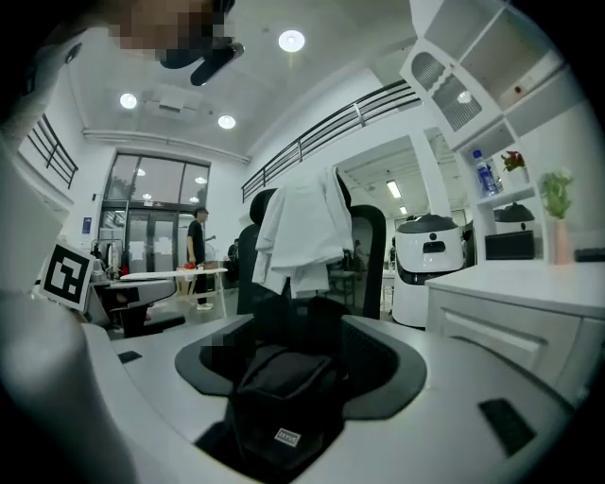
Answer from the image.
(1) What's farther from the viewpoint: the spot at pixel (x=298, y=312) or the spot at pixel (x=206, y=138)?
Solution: spot at pixel (x=206, y=138)
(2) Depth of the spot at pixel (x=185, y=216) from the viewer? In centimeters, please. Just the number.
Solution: 364.3
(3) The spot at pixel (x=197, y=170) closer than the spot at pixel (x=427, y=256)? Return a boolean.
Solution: False
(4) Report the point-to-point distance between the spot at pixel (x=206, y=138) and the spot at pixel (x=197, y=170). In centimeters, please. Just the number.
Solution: 111.7
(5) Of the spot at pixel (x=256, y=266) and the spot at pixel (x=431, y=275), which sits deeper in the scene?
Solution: spot at pixel (x=431, y=275)
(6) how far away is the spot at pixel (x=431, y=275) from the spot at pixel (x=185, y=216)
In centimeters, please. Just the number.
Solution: 539.2
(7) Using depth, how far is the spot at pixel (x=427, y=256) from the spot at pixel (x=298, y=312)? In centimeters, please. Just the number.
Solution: 103.3
